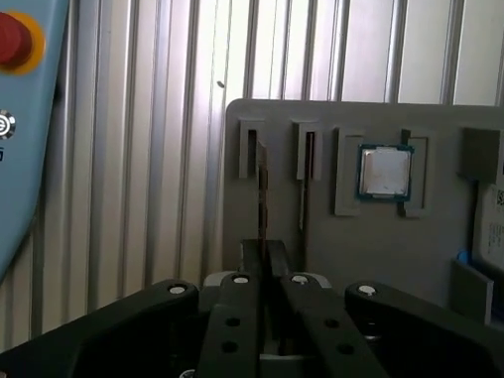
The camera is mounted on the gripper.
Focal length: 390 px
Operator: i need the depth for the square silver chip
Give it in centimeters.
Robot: 25.3 cm
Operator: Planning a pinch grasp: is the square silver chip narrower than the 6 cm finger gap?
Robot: yes
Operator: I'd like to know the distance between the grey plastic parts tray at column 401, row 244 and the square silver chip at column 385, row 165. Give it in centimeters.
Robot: 6.0 cm
